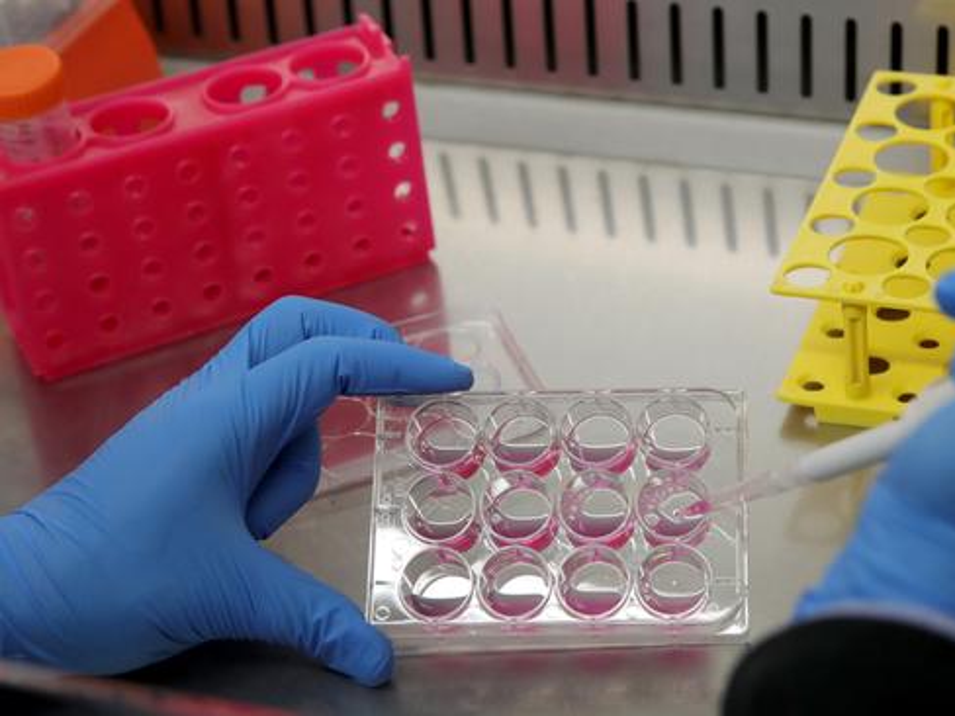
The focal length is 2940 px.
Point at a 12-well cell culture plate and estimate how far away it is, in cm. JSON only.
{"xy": [558, 519], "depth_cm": 110.6}
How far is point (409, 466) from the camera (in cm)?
112.9
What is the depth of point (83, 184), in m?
1.17
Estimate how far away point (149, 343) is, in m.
1.23
